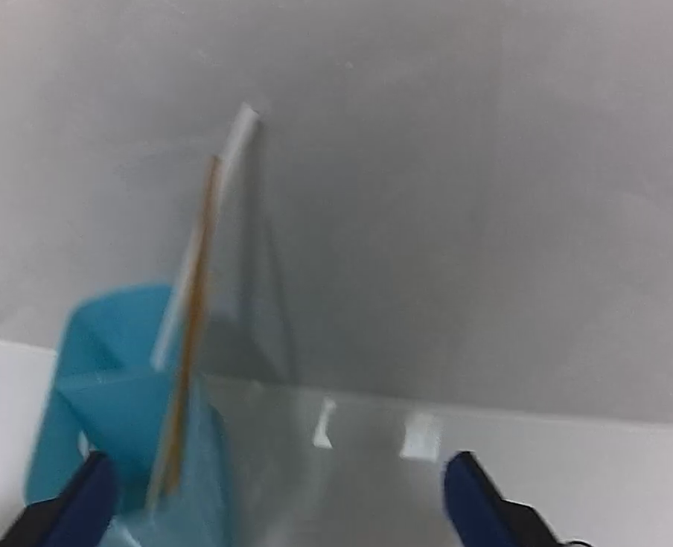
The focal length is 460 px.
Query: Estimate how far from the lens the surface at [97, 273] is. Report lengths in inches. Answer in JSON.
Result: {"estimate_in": 13.4}
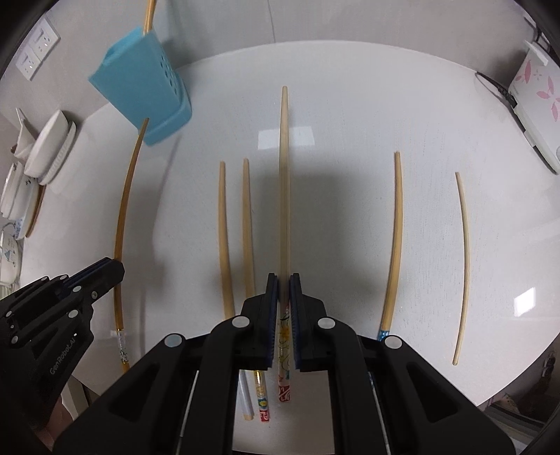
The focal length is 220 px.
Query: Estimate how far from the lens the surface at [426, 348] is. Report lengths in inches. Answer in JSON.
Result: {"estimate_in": 5.2}
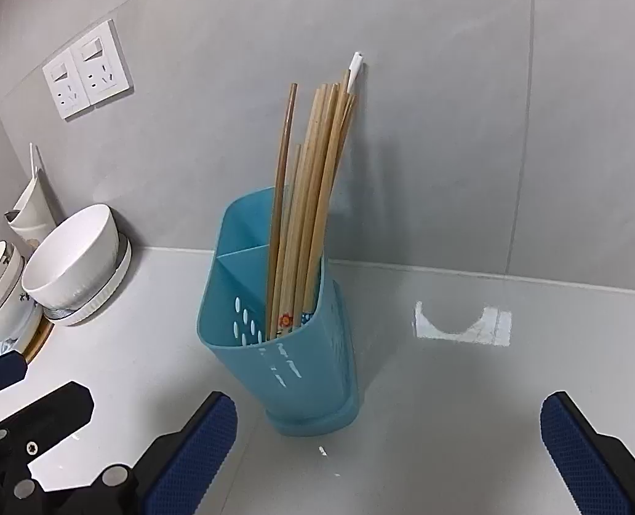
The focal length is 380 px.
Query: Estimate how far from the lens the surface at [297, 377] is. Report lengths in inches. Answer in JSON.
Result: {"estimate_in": 9.0}
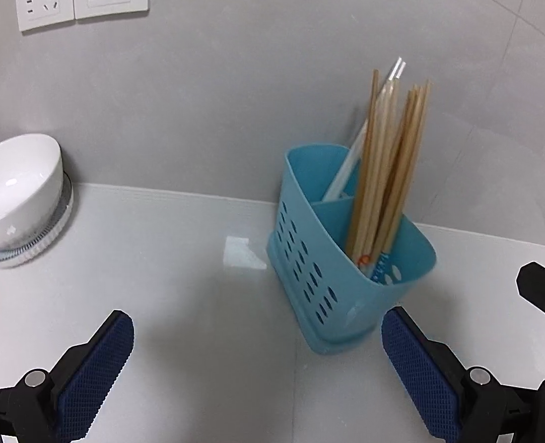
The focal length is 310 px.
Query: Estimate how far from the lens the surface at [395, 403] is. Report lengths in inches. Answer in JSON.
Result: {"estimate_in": 9.9}
